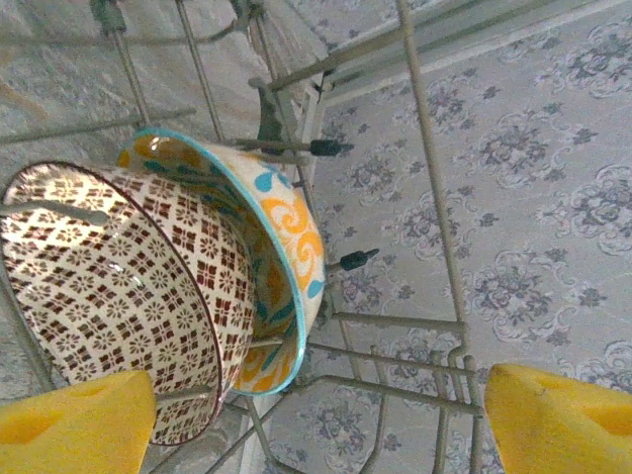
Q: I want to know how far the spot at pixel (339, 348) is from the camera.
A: 34.0 cm
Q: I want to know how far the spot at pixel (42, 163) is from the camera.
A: 12.8 cm
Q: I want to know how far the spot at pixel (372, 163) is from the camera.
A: 39.4 cm
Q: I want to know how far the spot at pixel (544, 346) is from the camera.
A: 25.4 cm
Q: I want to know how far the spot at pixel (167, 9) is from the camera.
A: 26.1 cm
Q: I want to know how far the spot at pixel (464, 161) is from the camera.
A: 33.1 cm
